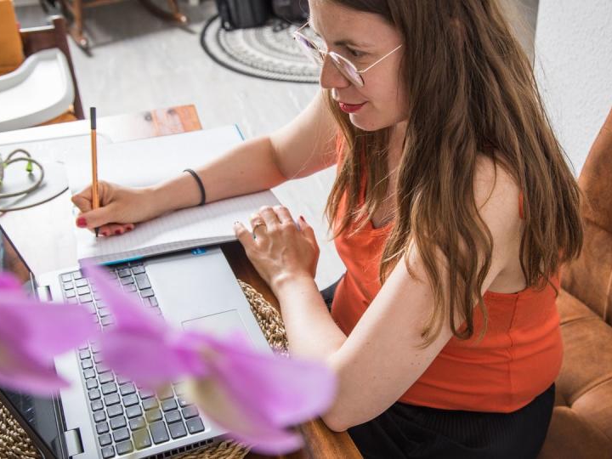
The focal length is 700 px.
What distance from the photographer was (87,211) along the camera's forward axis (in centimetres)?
113

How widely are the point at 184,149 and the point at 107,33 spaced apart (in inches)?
127

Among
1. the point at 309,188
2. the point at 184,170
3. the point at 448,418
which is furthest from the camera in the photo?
the point at 309,188

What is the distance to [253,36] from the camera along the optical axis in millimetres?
4078

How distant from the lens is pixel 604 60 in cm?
161

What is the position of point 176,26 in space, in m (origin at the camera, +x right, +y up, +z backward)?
(-0.79, 1.24, -4.32)

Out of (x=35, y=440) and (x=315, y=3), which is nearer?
(x=35, y=440)

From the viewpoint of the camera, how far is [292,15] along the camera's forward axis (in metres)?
4.12

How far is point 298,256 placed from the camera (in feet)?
3.50

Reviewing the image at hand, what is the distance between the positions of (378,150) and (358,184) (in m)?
0.07

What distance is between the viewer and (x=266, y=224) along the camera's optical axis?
3.61 ft

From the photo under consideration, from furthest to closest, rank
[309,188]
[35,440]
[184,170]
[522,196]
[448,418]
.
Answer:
[309,188]
[184,170]
[448,418]
[522,196]
[35,440]

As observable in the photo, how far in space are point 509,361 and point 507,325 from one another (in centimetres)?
6

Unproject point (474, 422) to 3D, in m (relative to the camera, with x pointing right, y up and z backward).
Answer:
(0.25, -0.28, -1.03)

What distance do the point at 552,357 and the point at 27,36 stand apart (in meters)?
1.71

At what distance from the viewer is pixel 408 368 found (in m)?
0.84

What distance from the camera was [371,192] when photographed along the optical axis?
1.12m

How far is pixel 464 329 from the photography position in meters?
0.91

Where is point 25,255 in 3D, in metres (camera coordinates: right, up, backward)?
(-0.44, -0.04, -1.11)

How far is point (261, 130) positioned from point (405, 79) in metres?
2.24

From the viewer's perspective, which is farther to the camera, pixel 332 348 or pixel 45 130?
pixel 45 130

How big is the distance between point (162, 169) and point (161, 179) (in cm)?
4

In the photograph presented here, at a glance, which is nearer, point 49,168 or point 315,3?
point 315,3
